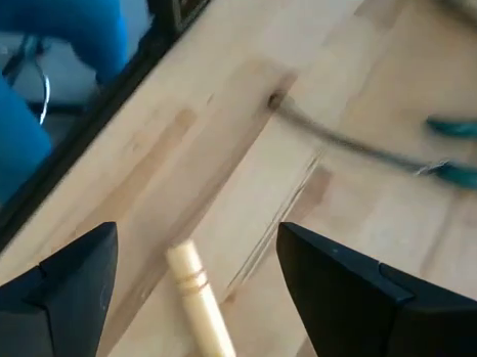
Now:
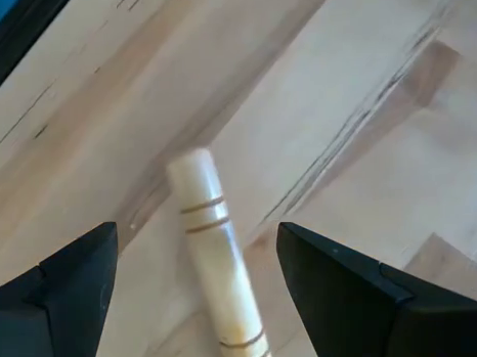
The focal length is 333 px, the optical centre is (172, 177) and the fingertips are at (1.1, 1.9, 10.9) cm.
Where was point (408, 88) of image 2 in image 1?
[308, 193]
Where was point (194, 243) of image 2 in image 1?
[187, 303]
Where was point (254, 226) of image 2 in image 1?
[224, 289]
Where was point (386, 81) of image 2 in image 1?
[294, 189]
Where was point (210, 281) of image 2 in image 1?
[199, 326]
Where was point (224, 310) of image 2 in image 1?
[209, 345]
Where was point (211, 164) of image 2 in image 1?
[194, 248]
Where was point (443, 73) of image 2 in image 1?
[326, 183]
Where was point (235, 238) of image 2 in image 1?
[214, 296]
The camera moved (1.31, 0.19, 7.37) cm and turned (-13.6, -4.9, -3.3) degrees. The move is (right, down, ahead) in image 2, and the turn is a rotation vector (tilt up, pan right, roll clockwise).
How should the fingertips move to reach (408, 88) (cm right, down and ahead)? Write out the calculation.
In image 1: (308, 193)
Lens distortion: small
With the camera's turn undone = (308, 193) rotated by (13.6, 4.9, 3.3) degrees = (346, 121)
Disparity in x = 346 - 408 = -62 px
Pixels from centre = 346 - 172 = 174 px
Depth = (focal length * move right - pixels from centre * move ahead) / disparity = (333 * 1.31 - 174 * 7.37) / (-62) = (436.23 - 1282.38) / (-62) = -846.15 / (-62) = 13.6 cm
Right of the camera ≈ 9.8 cm
Down from the camera ≈ -3.7 cm
From the fingertips = (right, down, depth) - fingertips = (9.8, -3.7, 13.6) - (1.1, 1.9, 10.9) = (8.7, -5.6, 2.7) cm
Between the fingers? no
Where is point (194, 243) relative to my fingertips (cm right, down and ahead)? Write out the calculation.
In image 1: (187, 303)
Lens distortion: small
With the camera's turn undone = (187, 303) rotated by (13.6, 4.9, 3.3) degrees = (209, 221)
Disparity in y = 221 - 243 = -22 px
Pixels from centre = 221 - 177 = 44 px
Depth = (focal length * move down - pixels from centre * move ahead) / disparity = (333 * 0.19 - 44 * 7.37) / (-22) = (63.27 - 324.28) / (-22) = -261.01 / (-22) = 11.9 cm
Right of the camera = (x - centre x) * depth / focal length = (194 - 172) * 11.9 / 333 = 0.8 cm
Down from the camera = (y - centre y) * depth / focal length = (243 - 177) * 11.9 / 333 = 2.4 cm
From the fingertips = (right, down, depth) - fingertips = (0.8, 2.4, 11.9) - (1.1, 1.9, 10.9) = (-0.3, 0.5, 1.0) cm
Between the fingers? maybe
